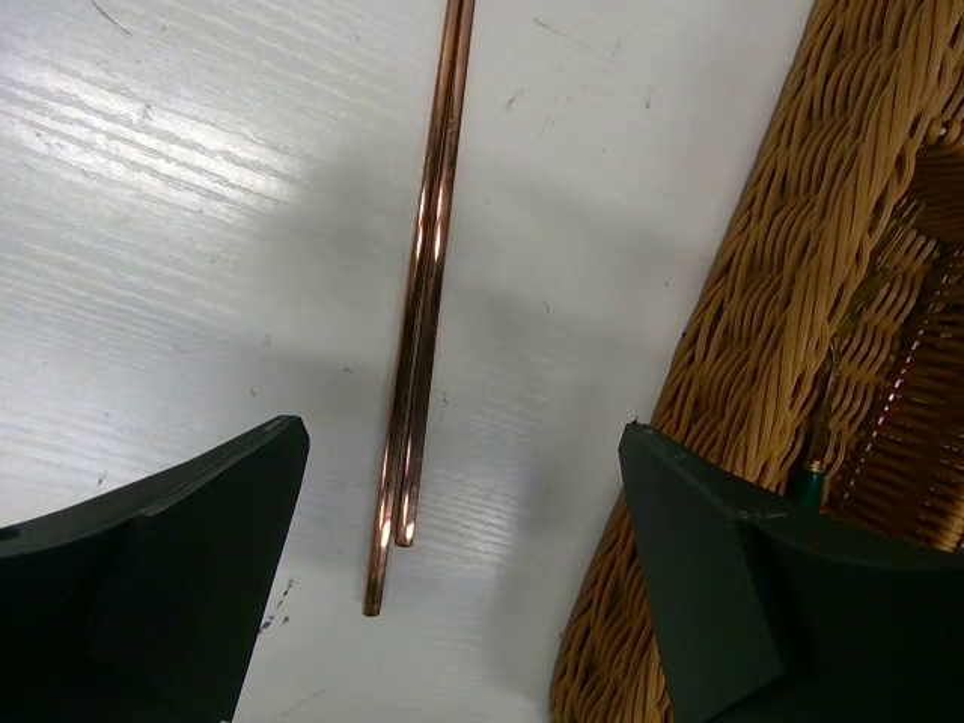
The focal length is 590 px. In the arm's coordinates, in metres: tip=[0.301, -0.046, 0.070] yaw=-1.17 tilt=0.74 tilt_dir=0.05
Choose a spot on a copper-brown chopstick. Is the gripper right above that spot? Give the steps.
Copper-brown chopstick: at (396, 440)
Where the gripper would land: (415, 384)
Error right in the picture ≈ -0.007 m
Error up in the picture ≈ -0.020 m
Picture right, in the arm's axes = (cos(yaw), sin(yaw)) = (cos(-1.17), sin(-1.17)) = (0.390, -0.921)
Picture up, in the arm's axes = (-sin(yaw), cos(yaw)) = (0.921, 0.390)
Move = error right · picture right + error up · picture up = -0.007 · (0.390, -0.921) + (-0.020) · (0.921, 0.390) = (-0.021, -0.001) m
Goal = tip + move = (0.301, -0.046) + (-0.021, -0.001) = (0.280, -0.047) m
Distance to move = √((-0.021)² + (-0.001)²) = 0.021 m
Lined up (within 0.02 m)? 0.021 ≥ 0.02, so no
